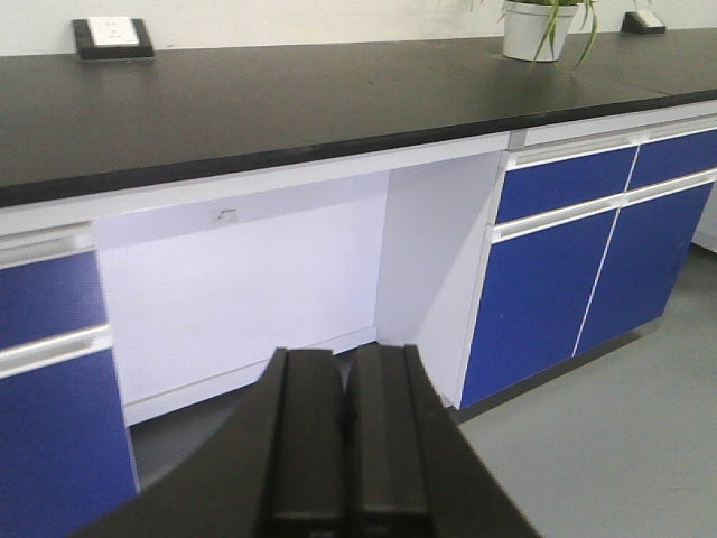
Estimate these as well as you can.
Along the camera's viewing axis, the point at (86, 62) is one hundred twelve centimetres out.
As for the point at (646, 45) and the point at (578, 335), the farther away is the point at (646, 45).
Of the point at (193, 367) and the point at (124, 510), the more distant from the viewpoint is the point at (193, 367).
